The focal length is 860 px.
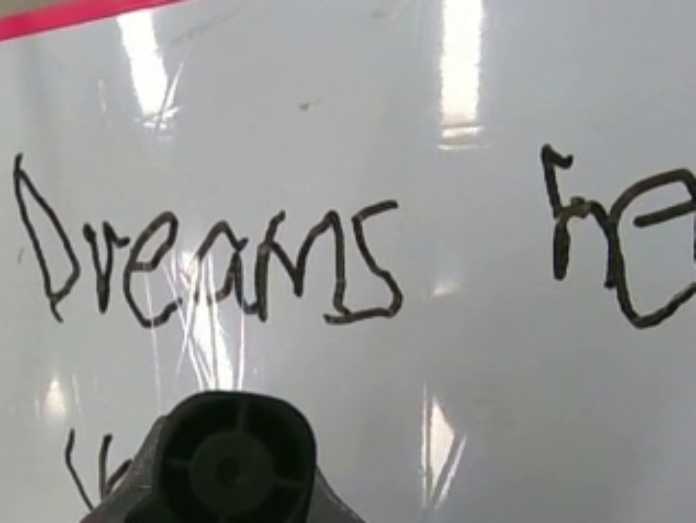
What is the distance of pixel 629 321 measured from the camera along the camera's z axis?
0.180m

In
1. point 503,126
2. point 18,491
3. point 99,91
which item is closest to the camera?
point 503,126

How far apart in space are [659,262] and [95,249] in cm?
13.7

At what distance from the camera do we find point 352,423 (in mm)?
203

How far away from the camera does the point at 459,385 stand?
0.634ft

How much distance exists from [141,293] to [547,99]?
11.0cm

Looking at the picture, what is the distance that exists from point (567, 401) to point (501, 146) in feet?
0.182

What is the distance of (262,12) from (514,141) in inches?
2.60

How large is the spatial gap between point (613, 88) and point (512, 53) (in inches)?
0.84

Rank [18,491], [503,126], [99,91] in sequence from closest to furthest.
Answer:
[503,126] → [99,91] → [18,491]

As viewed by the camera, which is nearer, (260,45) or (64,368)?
(260,45)

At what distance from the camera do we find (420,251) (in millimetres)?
194

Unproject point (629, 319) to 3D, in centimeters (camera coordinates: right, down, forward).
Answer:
(5.6, 1.2, 18.0)

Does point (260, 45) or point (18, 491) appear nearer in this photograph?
point (260, 45)

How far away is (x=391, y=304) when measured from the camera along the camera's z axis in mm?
197

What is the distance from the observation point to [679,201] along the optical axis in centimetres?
17.5

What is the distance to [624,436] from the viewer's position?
0.596 feet

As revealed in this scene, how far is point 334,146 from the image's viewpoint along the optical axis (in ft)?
0.654

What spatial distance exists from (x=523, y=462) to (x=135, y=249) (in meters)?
0.109

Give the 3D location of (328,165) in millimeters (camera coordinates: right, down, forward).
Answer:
(-5, -22, 200)

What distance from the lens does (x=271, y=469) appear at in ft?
0.285

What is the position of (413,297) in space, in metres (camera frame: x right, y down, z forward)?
(0.014, 0.008, 0.195)

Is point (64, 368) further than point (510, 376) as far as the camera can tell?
Yes
